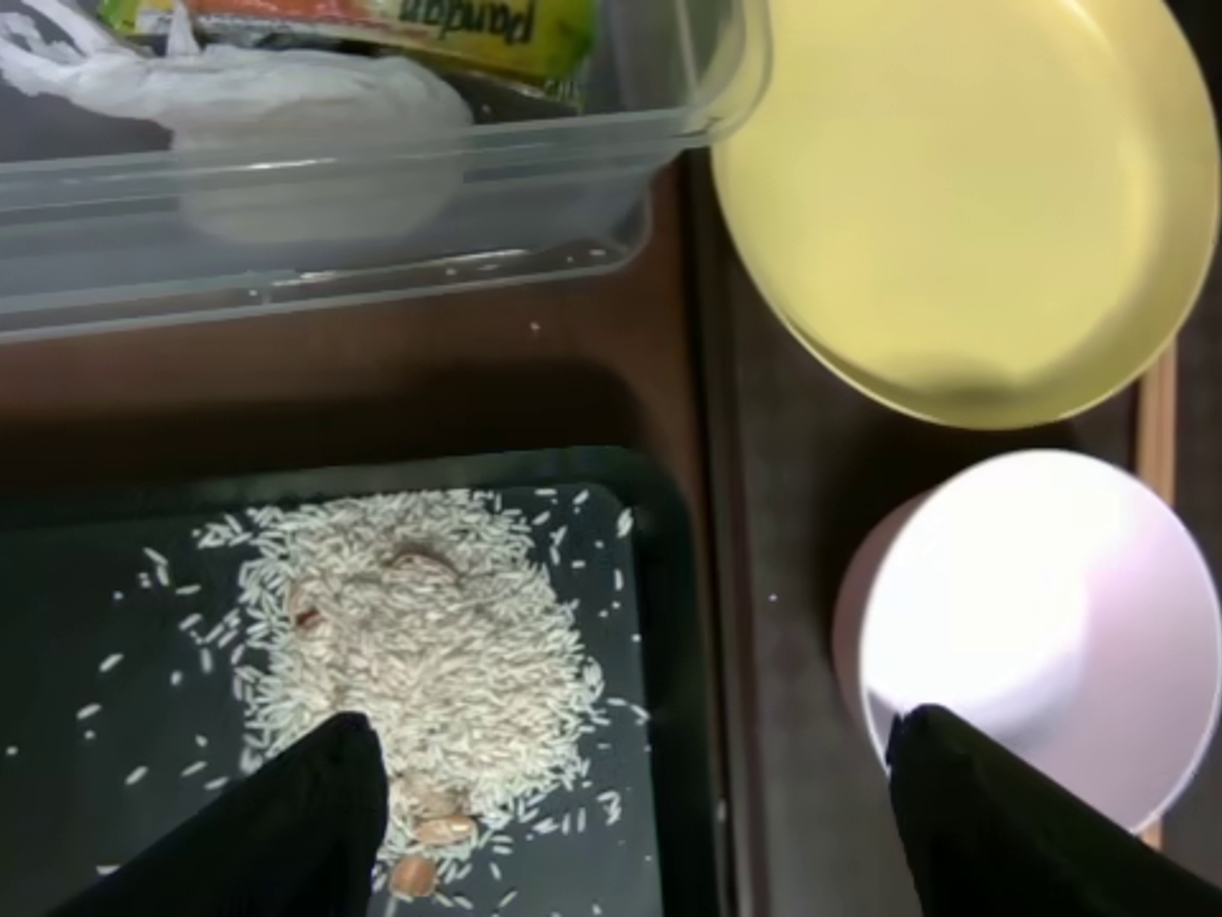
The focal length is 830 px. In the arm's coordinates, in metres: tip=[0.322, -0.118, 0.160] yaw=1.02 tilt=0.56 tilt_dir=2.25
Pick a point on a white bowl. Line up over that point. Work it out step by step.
White bowl: pixel (1027, 615)
Going straight down, the gripper lands at: (518, 604)
Gap right in the picture ≈ 0.174 m
Gap up in the picture ≈ -0.006 m
Picture right, in the arm's axes = (cos(yaw), sin(yaw)) = (cos(1.02), sin(1.02)) = (0.523, 0.852)
Picture up, in the arm's axes = (-sin(yaw), cos(yaw)) = (-0.852, 0.523)
Move = gap right * picture right + gap up * picture up = 0.174 * (0.523, 0.852) + (-0.006) * (-0.852, 0.523) = (0.096, 0.145) m
Target = tip + move = (0.322, -0.118) + (0.096, 0.145) = (0.418, 0.027) m
Length of the move = sqrt(0.096^2 + 0.145^2) = 0.174 m
Already lined up (within 0.02 m)? 0.174 >= 0.02, so no
